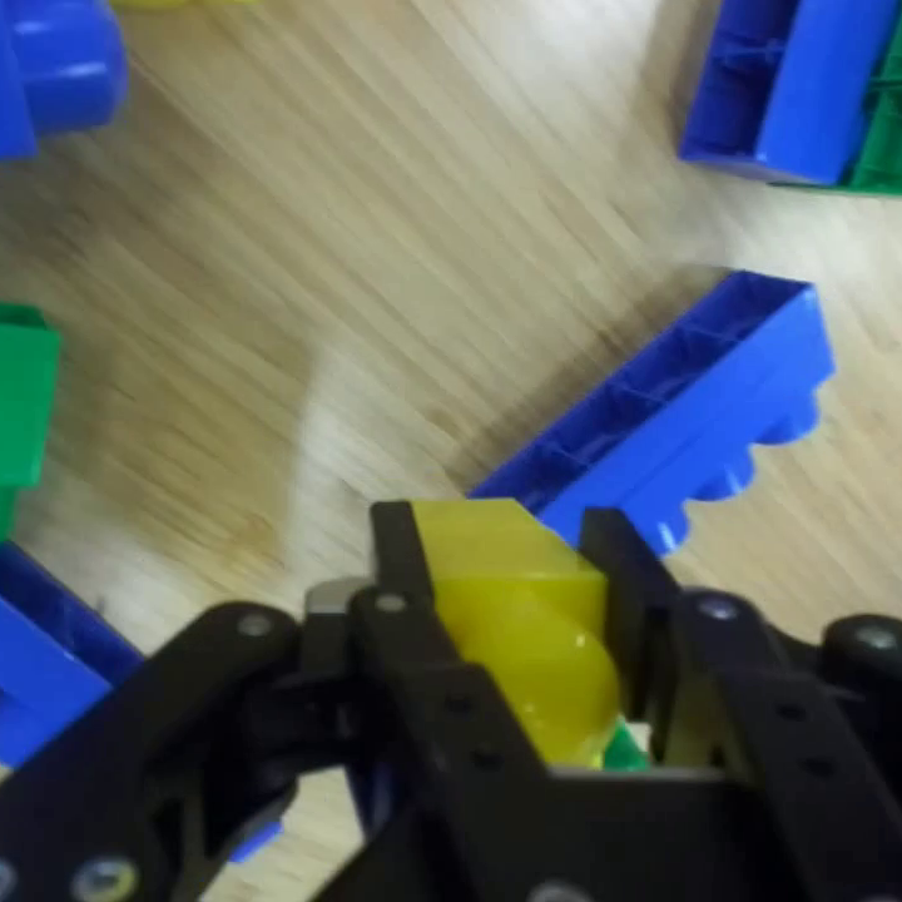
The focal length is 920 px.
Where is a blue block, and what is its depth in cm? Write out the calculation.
Position in the image: (776, 127)
Endpoints: (707, 57), (862, 99)
Size in the image = sqrt((862 - 707)^2 + (99 - 57)^2) = 161 px
True size ≈ 4.7 cm
Distance = focal length * true size / size in the image = 920 * 4.7 / 161 = 26.9 cm
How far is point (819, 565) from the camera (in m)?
0.395
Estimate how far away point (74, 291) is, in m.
0.230
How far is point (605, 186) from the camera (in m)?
0.285
